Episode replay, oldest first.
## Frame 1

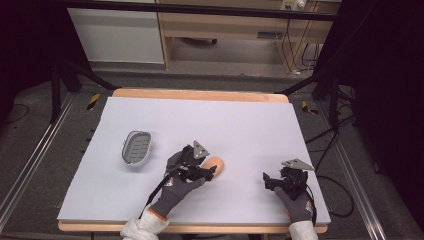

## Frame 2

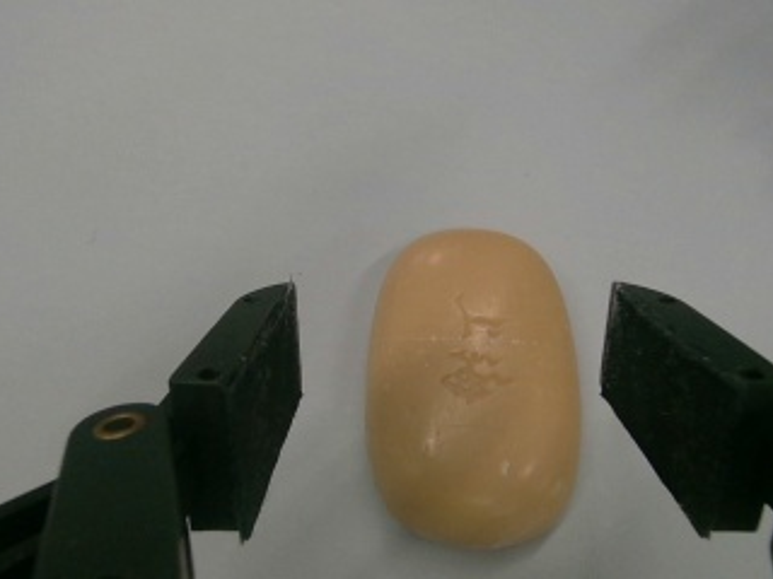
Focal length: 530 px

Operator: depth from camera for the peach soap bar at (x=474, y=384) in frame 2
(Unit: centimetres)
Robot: 13.3
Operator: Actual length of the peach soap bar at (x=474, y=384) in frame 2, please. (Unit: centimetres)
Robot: 8.6
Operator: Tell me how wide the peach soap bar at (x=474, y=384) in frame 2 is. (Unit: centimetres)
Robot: 5.5
